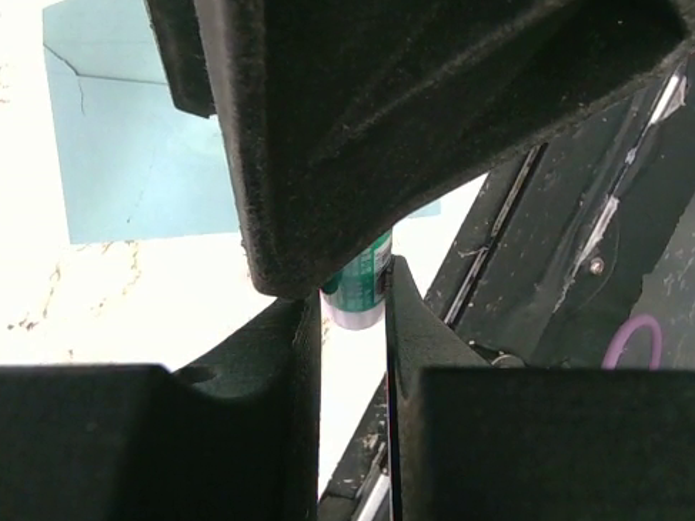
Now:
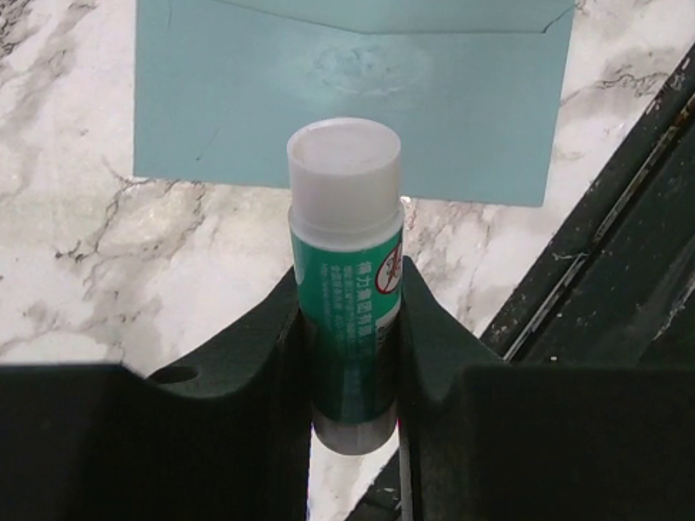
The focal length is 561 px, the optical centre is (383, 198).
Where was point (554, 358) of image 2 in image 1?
[472, 343]
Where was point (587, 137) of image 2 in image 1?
hidden
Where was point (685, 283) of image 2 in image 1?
[572, 260]
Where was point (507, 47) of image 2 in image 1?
hidden
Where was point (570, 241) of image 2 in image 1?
[471, 239]
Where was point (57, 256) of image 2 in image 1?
[9, 327]
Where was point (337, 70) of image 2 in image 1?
hidden
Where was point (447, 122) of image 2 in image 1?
hidden
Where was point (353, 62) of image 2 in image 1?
hidden
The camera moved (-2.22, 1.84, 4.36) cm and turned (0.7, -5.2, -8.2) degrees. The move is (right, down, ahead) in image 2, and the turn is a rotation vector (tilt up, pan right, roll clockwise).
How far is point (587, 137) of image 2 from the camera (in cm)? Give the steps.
Match in image 1: hidden, so can't triangulate
Estimated depth ≈ 31.3 cm
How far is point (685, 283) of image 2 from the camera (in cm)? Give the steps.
Match in image 1: (572, 260)
Lens distortion: small
Without the rotation = (572, 260) rotated by (-0.7, 5.2, 8.2) degrees = (619, 300)
Shift in x = 619 − 685 = -66 px
Pixels from centre = 619 − 383 = 236 px
Depth = (focal length × move right − pixels from centre × move ahead) ÷ shift = (561 × (-2.22) − 236 × 4.36) ÷ (-66) = (-1245.42 − 1028.96) ÷ (-66) = -2274.38 ÷ (-66) = 34.5 cm
